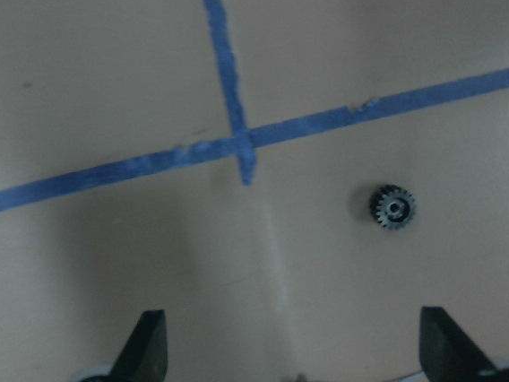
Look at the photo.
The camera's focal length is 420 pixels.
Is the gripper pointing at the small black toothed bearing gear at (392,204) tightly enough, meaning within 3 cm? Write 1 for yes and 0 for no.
0
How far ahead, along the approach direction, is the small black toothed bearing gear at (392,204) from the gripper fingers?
0.034 m in the pointing direction.
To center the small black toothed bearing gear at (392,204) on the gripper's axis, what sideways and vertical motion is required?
Go 0.049 m to the right and 0.037 m up.
